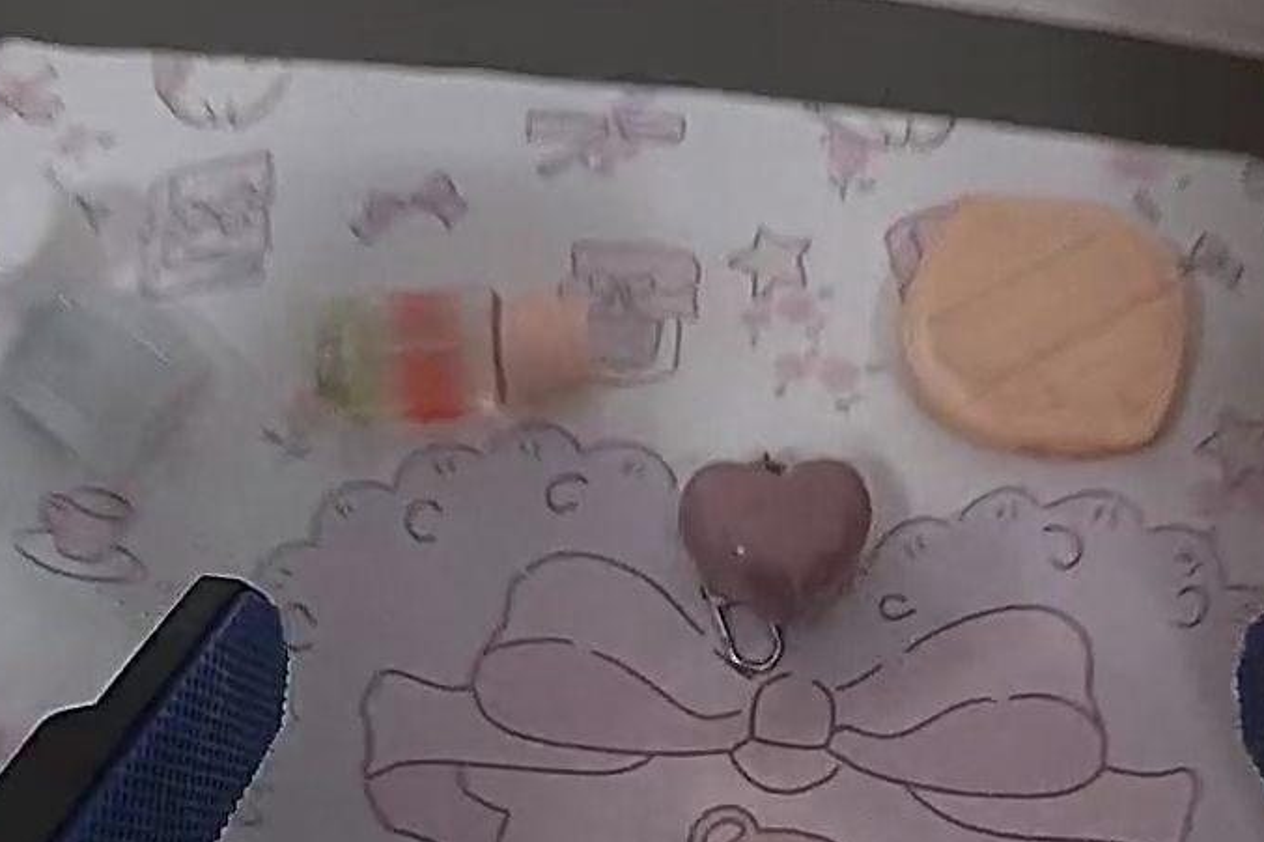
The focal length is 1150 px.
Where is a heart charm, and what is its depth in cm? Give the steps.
Location: (773, 531)
Edges: (684, 545), (867, 540)
Size in pixels = √((867 − 684)² + (545 − 540)²) = 183 px
True size ≈ 3.4 cm
Distance = focal length × true size ÷ size in pixels = 1150 × 3.4 ÷ 183 = 21.4 cm
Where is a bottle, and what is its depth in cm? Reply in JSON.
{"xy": [456, 359], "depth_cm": 22.7}
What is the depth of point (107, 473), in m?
0.23
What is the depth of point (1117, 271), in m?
0.24
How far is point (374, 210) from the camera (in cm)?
27.3
